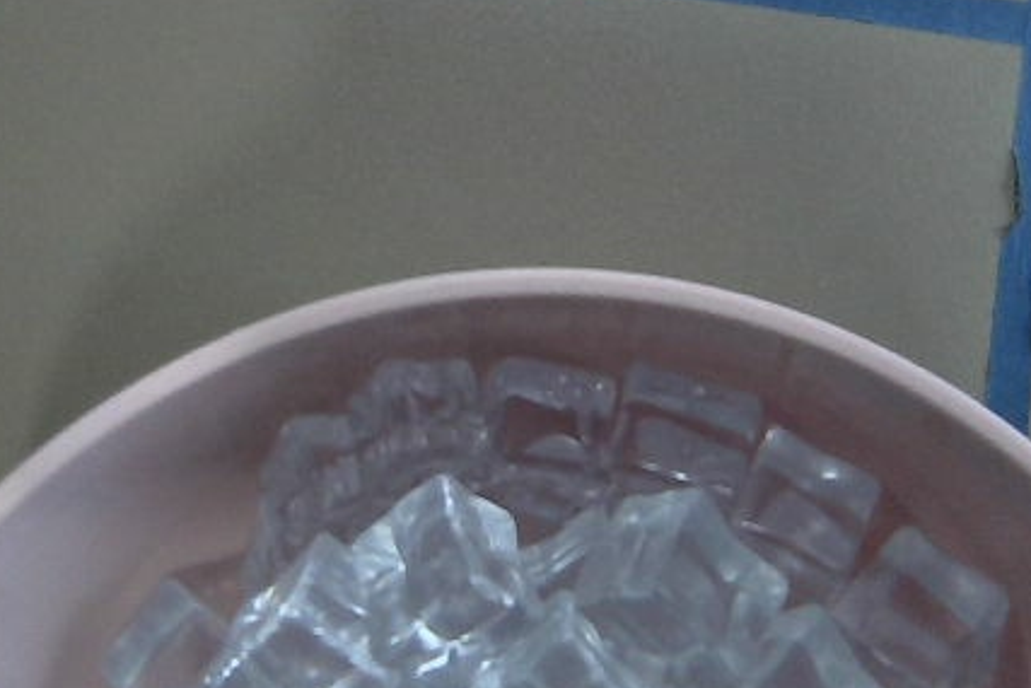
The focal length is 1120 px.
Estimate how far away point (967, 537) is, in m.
0.175
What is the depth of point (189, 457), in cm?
17.7
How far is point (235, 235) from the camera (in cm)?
24.0
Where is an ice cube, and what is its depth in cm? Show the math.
Pixel: (921, 619)
Edges: (878, 680), (975, 572)
Apparent span = √((975 - 878)² + (680 - 572)²) = 145 px
Real span ≈ 2.4 cm
Depth = focal length × real span / apparent span = 1120 × 2.4 / 145 = 18.5 cm
